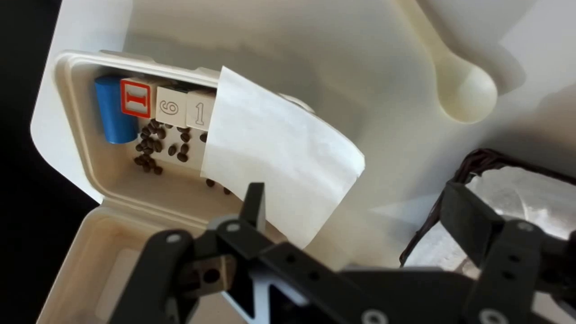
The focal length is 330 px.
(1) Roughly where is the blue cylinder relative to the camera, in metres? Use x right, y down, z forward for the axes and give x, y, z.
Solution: [-0.164, -0.039, 0.321]
